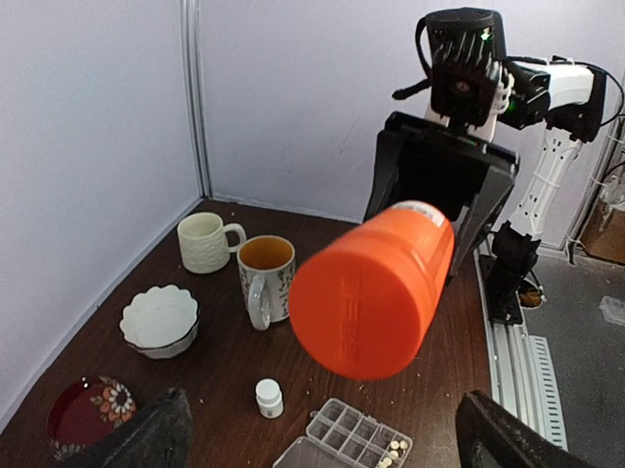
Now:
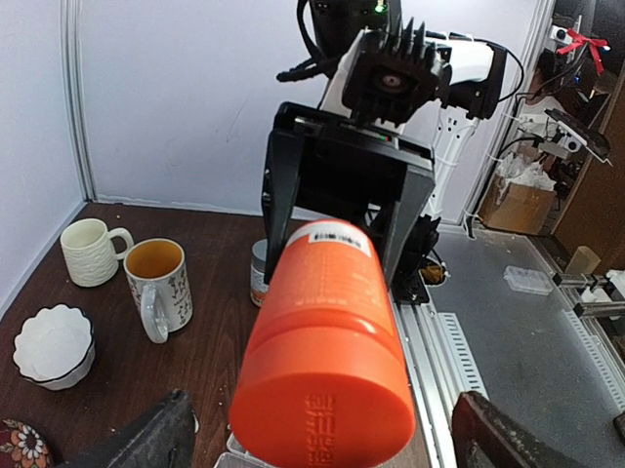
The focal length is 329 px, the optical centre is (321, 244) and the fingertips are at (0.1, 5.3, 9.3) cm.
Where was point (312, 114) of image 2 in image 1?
[416, 122]
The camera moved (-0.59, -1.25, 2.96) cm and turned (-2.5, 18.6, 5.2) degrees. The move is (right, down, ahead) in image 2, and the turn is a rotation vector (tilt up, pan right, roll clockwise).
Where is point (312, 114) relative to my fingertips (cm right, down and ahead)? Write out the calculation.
Match in image 1: (416, 122)
Lens distortion: too large to triangulate
Estimated depth ≈ 18.7 cm
Right of the camera ≈ -0.5 cm
Down from the camera ≈ -7.8 cm
Offset = (right, down, depth) − fingertips = (-0.5, -7.8, 18.7) − (0.1, 5.3, 9.3) = (-0.6, -13.1, 9.4) cm
Is that point where the fingertips would close? no
